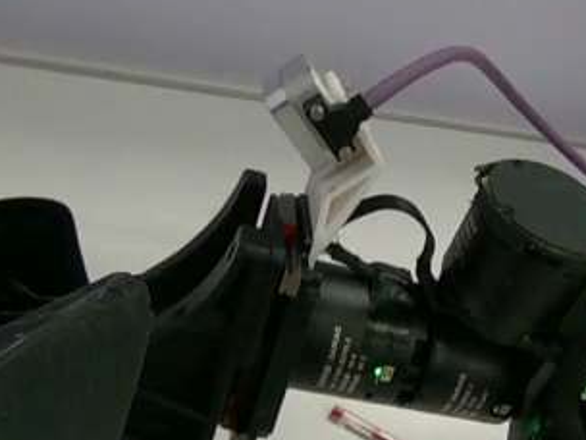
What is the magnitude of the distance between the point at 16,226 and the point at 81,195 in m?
0.151

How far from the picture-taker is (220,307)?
0.917 ft

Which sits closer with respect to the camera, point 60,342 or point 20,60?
point 60,342

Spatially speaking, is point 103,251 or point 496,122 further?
point 496,122

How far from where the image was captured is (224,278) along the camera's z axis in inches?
10.84

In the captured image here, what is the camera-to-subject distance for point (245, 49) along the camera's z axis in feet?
2.617

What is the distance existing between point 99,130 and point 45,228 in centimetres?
23.2

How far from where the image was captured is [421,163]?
2.637 ft

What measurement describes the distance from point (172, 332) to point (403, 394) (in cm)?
9.8

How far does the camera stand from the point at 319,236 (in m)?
0.283

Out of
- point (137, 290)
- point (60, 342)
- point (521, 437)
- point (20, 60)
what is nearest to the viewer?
point (60, 342)

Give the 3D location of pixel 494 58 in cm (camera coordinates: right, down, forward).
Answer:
(23.6, -18.9, 85.9)

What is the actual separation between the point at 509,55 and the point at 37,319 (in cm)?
82.0

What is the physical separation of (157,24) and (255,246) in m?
0.543

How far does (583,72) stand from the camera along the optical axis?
89.6 cm

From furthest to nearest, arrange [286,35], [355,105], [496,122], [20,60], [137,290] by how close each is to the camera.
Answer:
[496,122], [286,35], [20,60], [355,105], [137,290]

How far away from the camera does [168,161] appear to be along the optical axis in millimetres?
686

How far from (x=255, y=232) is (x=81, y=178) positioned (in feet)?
1.286

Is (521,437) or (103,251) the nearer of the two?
(521,437)

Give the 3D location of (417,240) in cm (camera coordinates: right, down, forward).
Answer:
(11.8, 1.9, 70.3)

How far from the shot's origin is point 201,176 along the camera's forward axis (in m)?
0.683

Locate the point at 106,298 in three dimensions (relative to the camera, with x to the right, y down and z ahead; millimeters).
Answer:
(-32, 14, 137)

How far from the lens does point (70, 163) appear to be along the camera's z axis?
64.9cm
